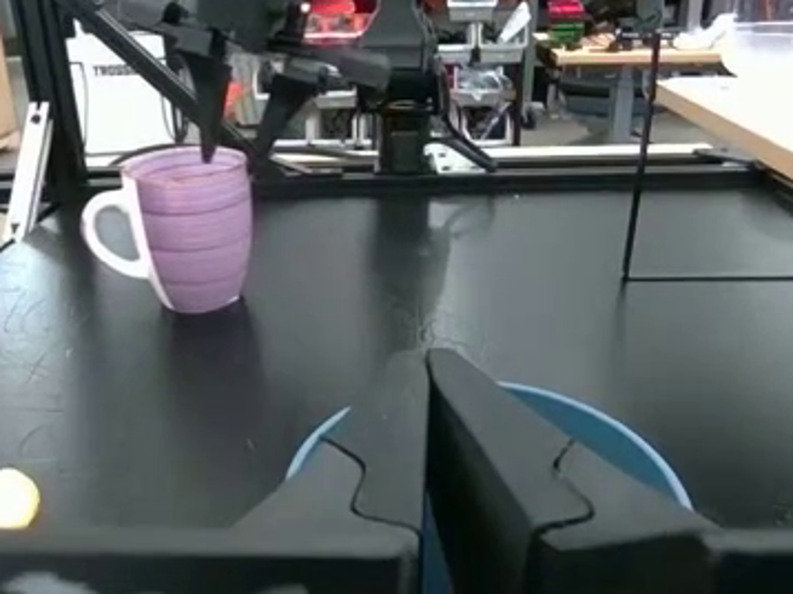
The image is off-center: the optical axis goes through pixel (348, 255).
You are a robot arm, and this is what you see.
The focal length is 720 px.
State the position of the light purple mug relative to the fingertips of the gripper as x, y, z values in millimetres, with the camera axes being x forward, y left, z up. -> (366, 123, 58)
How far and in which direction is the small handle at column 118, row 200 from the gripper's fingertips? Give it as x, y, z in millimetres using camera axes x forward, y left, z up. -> (401, 177, 57)
